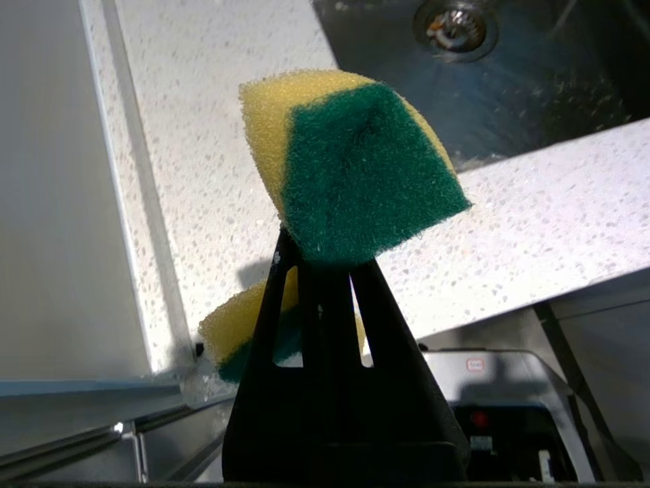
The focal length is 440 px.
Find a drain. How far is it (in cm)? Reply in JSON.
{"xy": [452, 24], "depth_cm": 62.7}
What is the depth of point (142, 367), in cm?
22.6
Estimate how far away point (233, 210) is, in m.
0.305
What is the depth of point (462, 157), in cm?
56.0
